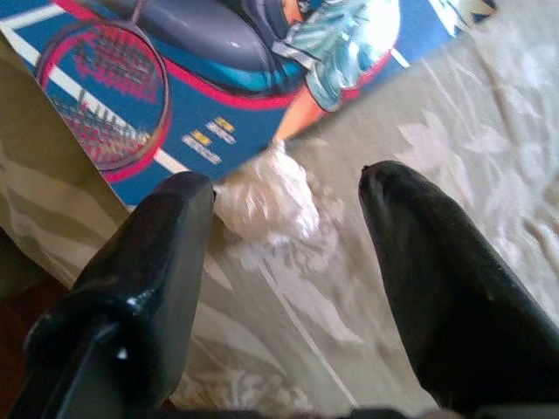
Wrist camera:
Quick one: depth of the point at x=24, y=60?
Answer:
Maybe 12.1 cm.
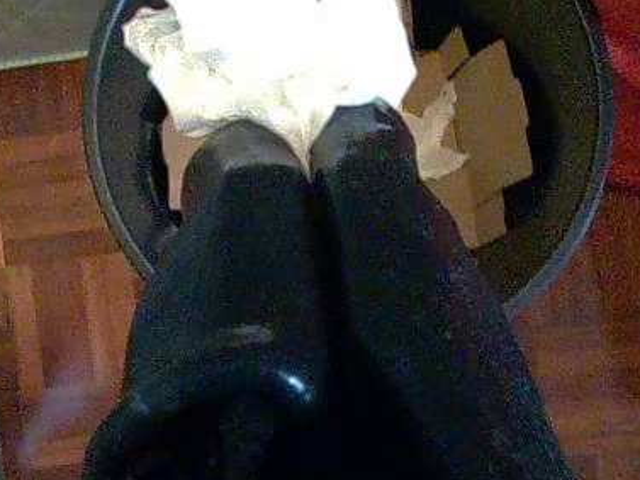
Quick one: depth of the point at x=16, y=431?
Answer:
Maybe 66.6 cm.
